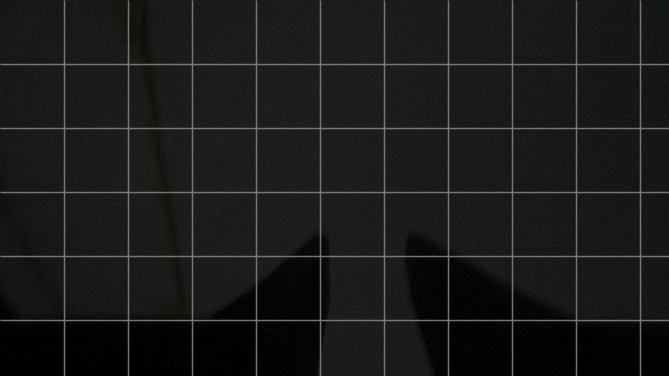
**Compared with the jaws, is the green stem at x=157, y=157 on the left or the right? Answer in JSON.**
{"answer": "left"}

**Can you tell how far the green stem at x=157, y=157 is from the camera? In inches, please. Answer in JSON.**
{"answer_in": 9.2}

